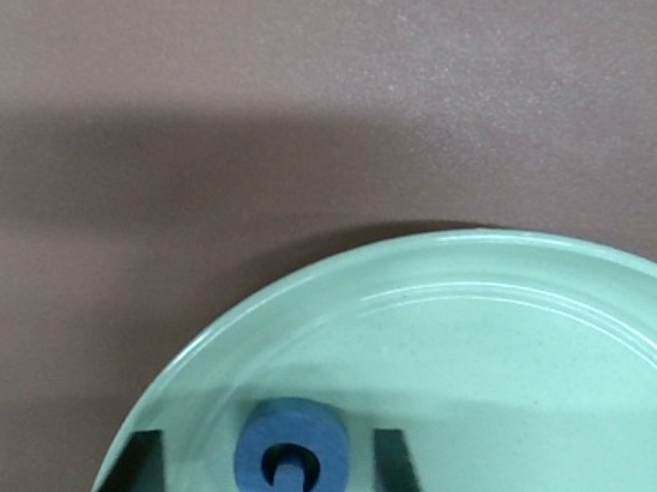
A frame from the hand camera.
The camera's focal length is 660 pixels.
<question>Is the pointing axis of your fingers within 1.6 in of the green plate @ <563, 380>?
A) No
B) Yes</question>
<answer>A</answer>
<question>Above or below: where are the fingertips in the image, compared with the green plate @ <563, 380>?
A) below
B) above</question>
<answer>A</answer>
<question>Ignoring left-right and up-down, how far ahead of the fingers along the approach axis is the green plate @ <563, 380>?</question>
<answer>1.2 cm</answer>
